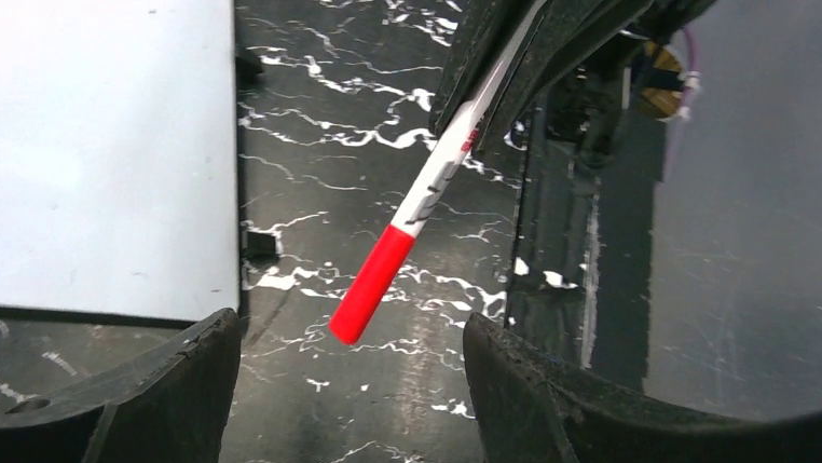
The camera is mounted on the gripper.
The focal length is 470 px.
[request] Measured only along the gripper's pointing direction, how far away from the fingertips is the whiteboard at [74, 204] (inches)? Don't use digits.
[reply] Four inches
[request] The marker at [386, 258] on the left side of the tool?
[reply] No
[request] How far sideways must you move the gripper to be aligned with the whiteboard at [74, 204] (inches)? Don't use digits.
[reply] Left six inches
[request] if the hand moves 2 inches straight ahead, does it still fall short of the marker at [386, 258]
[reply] No
